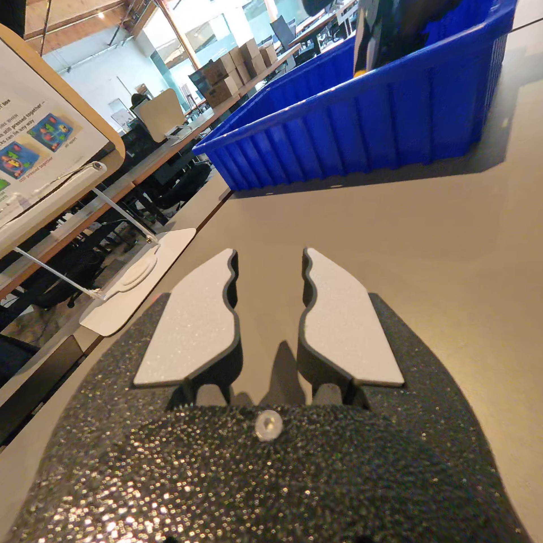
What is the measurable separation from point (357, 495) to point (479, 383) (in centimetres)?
12.3

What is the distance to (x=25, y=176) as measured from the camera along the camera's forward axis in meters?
0.333

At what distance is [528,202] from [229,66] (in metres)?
2.813

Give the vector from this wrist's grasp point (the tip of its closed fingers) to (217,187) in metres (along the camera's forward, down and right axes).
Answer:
(0.397, -0.187, -0.126)

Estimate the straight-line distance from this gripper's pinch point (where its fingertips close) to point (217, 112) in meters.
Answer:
2.108

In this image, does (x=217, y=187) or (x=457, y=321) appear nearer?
(x=457, y=321)

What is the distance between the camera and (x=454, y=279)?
0.514 ft

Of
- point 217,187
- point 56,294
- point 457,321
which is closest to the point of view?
point 457,321

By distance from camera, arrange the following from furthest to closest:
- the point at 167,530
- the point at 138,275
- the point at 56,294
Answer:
1. the point at 56,294
2. the point at 138,275
3. the point at 167,530

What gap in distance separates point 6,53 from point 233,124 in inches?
12.50

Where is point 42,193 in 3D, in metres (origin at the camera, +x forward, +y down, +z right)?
(0.344, -0.117, -0.345)

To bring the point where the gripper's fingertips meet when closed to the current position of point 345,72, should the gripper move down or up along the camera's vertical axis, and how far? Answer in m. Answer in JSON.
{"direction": "up", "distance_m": 0.353}

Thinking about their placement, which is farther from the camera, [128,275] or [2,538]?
[128,275]

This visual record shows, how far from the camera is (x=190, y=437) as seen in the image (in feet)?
0.154

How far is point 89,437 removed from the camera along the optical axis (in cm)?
5.0

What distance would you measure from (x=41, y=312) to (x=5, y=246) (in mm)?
4000

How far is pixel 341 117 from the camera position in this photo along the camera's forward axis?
25.1 centimetres

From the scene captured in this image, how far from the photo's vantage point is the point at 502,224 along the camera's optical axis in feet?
0.545

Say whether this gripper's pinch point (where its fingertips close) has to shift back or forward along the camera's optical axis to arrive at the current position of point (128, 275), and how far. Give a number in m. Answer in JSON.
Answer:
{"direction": "forward", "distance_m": 0.269}

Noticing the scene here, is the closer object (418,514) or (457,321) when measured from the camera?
(418,514)

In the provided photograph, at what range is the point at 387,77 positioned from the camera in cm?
20.0

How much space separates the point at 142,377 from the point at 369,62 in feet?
1.434

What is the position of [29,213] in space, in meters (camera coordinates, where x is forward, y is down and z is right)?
(0.324, -0.082, -0.345)

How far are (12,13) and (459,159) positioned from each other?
478.3cm

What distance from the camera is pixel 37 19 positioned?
3.915 metres

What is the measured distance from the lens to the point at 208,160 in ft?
14.329

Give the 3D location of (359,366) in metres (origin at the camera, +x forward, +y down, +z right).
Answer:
(0.065, 0.027, 0.025)
